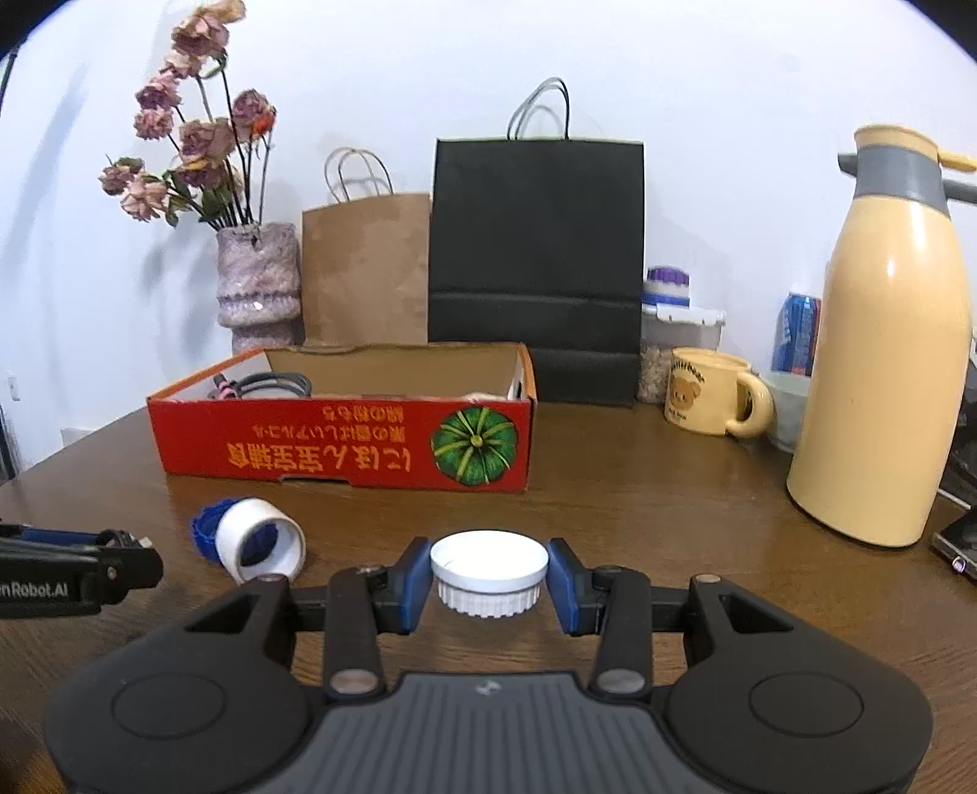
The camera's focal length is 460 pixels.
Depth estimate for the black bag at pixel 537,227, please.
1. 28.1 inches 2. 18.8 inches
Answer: 2.
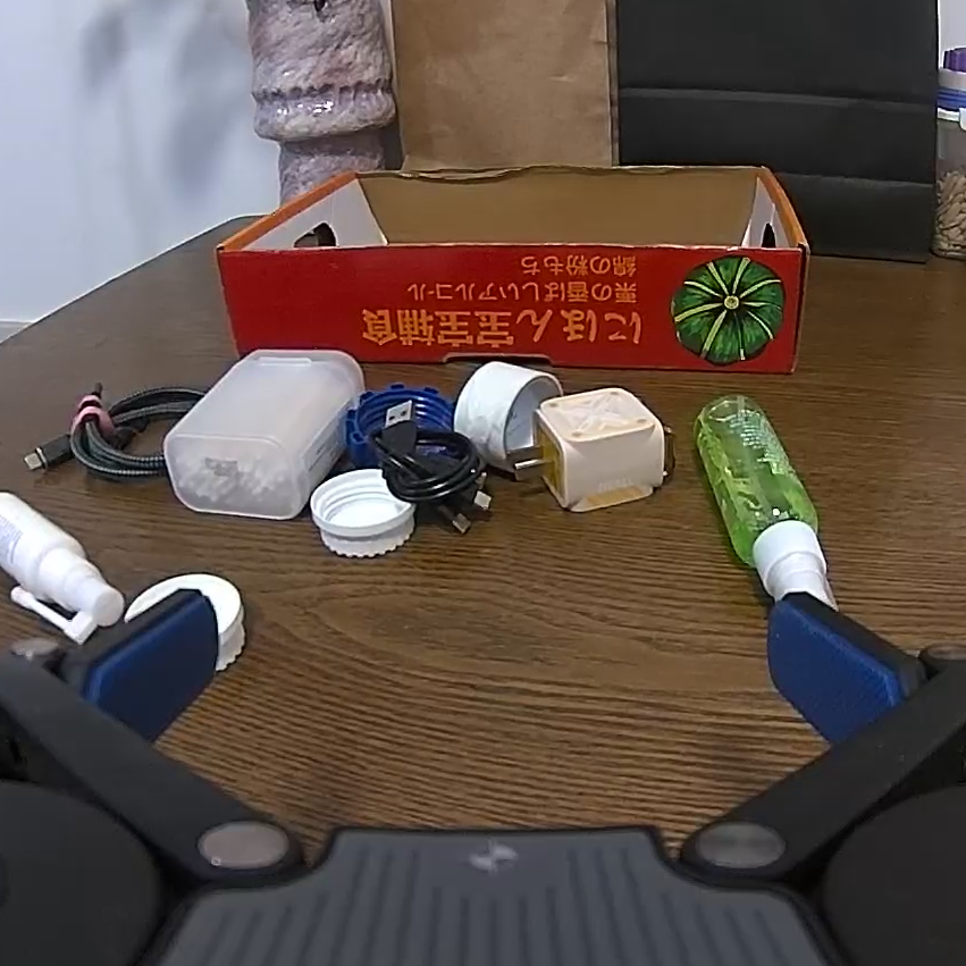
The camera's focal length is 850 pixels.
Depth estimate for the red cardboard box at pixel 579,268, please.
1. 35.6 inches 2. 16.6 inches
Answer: 2.
